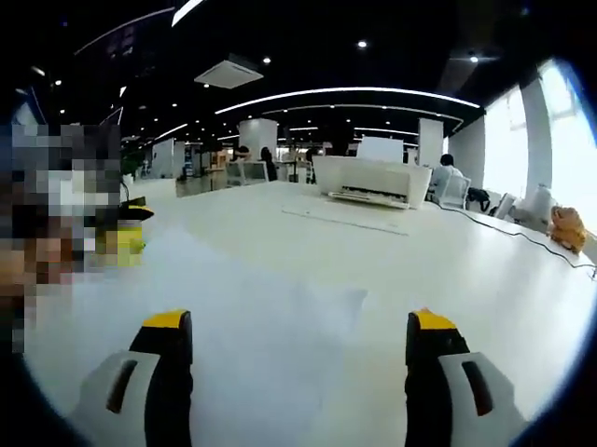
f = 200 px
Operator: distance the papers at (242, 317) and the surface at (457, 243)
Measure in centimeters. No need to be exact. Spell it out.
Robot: Thirty-nine centimetres
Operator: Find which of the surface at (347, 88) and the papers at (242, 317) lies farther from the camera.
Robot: The surface at (347, 88)
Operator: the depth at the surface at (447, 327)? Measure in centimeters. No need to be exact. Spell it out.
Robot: Six centimetres
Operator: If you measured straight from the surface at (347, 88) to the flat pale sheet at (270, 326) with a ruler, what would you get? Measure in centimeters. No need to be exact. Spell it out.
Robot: Four hundred forty centimetres
